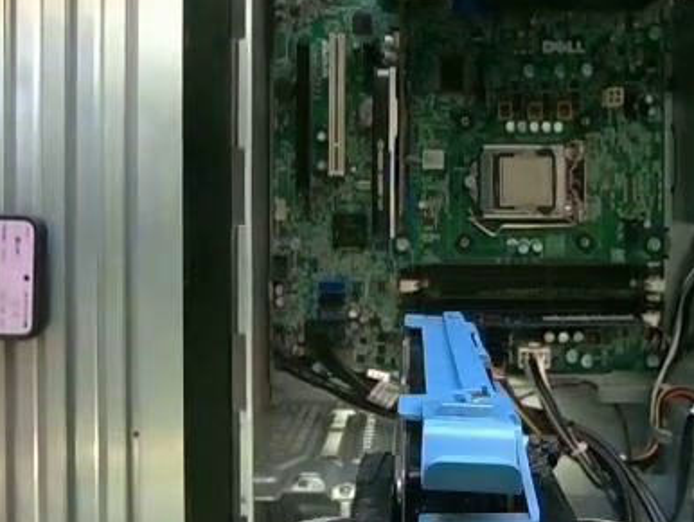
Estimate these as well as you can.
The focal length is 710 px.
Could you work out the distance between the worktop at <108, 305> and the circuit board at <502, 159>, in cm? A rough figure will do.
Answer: 27 cm.
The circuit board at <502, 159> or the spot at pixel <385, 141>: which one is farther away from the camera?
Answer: The circuit board at <502, 159>.
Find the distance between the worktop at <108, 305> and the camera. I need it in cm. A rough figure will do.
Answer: 48 cm.
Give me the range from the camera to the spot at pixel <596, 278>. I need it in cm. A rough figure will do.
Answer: 43 cm.
